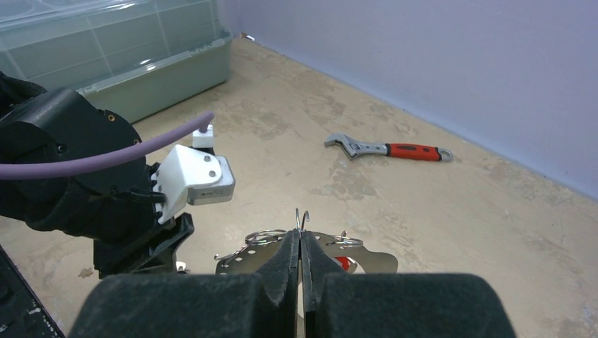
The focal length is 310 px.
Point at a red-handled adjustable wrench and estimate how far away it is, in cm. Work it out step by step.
Pixel: (403, 151)
Edges: (324, 143), (447, 161)
Size in the image = sqrt((447 - 324)^2 + (161 - 143)^2) = 124 px
Physical size: about 24.7 cm
Depth = focal length * physical size / size in the image = 310 * 24.7 / 124 = 61.8 cm
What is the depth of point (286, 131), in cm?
63.1
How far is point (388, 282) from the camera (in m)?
0.035
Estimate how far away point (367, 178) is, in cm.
56.0
